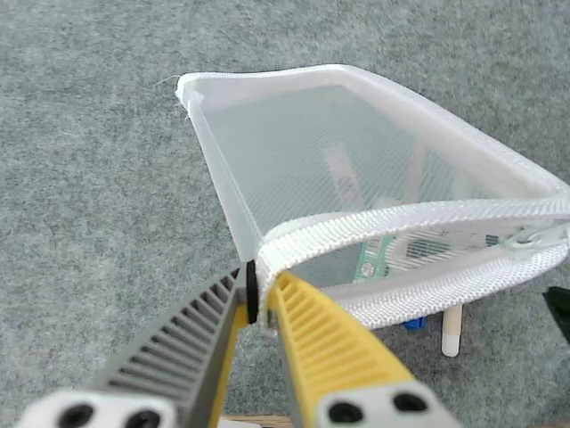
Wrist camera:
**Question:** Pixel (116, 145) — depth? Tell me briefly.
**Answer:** Around 275 millimetres.

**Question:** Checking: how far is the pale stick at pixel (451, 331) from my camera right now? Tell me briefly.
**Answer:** Roughly 283 millimetres from the viewpoint.

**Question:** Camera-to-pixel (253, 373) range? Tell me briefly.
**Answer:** Looks like 272 millimetres.

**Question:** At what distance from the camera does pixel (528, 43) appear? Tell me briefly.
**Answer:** It's 313 millimetres away.

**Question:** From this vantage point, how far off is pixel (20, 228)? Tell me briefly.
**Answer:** It's roughly 265 millimetres from the lens.

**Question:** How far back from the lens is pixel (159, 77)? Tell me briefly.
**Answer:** I'd estimate 282 millimetres.

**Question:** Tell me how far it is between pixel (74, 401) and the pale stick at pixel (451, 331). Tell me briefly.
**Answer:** The distance is about 269 millimetres.

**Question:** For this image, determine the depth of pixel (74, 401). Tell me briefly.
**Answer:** It's 71 millimetres away.

